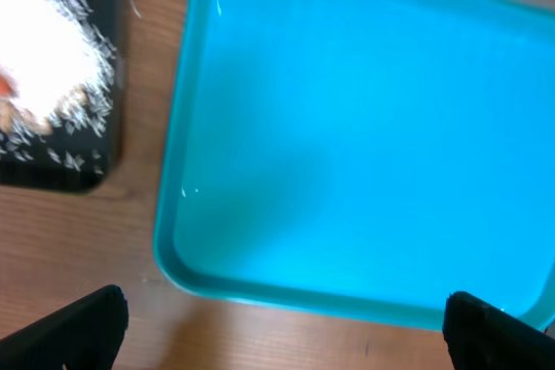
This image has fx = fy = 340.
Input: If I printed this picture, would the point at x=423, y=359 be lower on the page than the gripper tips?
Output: Yes.
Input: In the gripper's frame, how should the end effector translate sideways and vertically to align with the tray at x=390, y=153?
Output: Move the gripper 9.5 cm right and 3.6 cm down.
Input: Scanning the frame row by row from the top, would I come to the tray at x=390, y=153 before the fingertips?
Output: Yes.
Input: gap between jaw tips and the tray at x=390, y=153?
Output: My estimate: 23.9 cm.
